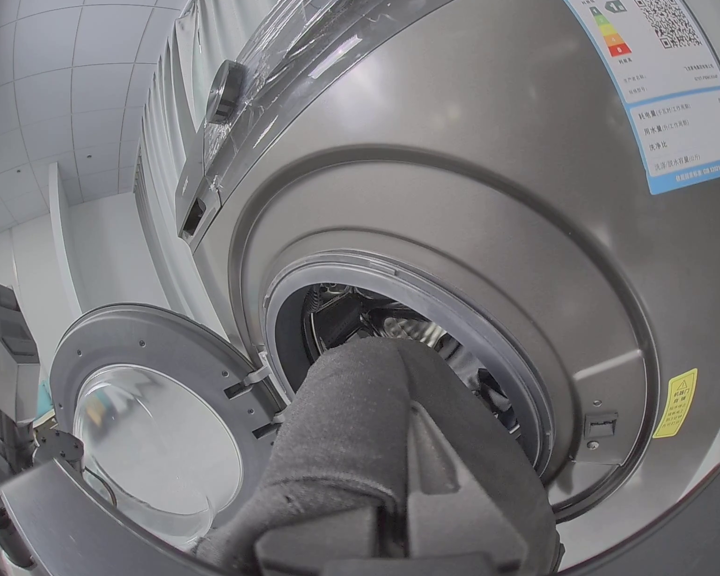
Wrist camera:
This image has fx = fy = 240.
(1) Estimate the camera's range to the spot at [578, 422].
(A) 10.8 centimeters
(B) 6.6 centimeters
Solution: A
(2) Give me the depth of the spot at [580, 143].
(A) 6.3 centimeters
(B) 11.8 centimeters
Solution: A
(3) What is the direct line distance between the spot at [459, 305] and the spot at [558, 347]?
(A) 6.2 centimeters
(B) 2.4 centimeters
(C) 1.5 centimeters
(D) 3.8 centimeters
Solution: A
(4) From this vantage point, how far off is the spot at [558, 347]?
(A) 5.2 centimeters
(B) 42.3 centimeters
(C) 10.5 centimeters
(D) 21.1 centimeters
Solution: C
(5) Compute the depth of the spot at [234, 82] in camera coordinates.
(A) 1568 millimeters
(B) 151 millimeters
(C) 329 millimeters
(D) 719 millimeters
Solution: B
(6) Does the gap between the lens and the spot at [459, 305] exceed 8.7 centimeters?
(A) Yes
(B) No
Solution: A
